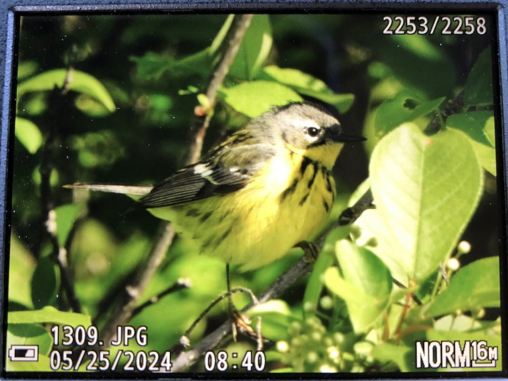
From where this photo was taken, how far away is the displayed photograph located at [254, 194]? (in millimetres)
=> 85 millimetres.
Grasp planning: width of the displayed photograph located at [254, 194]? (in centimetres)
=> 6.2 centimetres.
